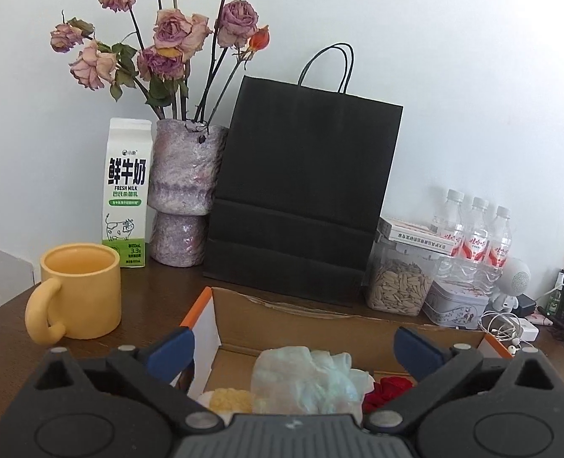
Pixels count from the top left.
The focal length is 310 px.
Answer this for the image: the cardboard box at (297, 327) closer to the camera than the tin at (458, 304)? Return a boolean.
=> true
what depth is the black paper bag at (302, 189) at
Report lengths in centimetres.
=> I'd estimate 47 cm.
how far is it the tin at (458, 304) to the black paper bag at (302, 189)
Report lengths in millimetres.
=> Approximately 323 mm.
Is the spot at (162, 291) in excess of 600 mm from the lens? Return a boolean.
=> false
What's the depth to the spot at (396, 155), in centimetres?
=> It's roughly 55 cm from the lens.
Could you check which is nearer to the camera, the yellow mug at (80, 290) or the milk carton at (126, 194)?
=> The yellow mug is in front.
